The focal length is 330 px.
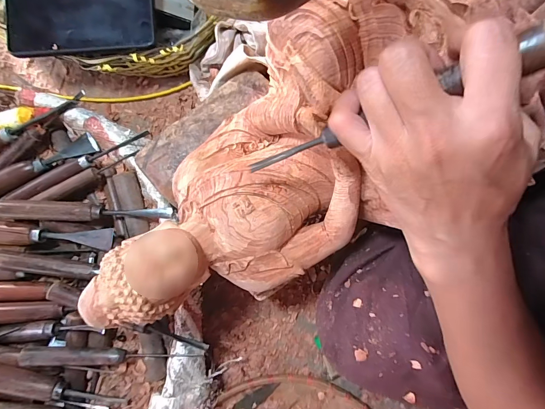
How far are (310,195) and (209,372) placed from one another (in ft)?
0.76

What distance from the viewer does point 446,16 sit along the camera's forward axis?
0.19 metres

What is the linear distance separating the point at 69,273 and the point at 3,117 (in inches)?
7.69

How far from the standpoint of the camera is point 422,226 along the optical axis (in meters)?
0.19

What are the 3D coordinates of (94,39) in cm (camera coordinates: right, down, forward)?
(-19.6, -18.1, 35.6)

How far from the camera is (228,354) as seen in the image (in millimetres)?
408

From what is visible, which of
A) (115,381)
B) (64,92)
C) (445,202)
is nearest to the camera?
(445,202)

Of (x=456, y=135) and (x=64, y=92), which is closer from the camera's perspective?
(x=456, y=135)

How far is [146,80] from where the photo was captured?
43.8 centimetres

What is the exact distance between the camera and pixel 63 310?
0.34 metres

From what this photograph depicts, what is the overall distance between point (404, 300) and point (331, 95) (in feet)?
0.61

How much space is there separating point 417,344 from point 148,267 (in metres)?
0.23

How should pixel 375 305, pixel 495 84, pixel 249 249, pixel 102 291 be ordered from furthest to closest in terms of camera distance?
pixel 375 305 → pixel 249 249 → pixel 102 291 → pixel 495 84

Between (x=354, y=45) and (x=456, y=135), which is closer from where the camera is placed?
(x=456, y=135)

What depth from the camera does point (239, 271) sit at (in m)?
0.28

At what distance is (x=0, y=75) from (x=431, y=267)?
56.3 cm

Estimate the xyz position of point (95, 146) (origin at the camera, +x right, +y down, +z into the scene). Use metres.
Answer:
(-0.206, -0.068, 0.381)

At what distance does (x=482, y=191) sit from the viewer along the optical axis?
0.522 feet

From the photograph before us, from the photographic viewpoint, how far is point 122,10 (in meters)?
0.36

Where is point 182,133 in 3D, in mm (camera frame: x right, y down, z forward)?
(-93, -73, 338)

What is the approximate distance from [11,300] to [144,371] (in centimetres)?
15.7

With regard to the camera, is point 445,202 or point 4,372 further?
point 4,372

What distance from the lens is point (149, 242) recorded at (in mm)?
247
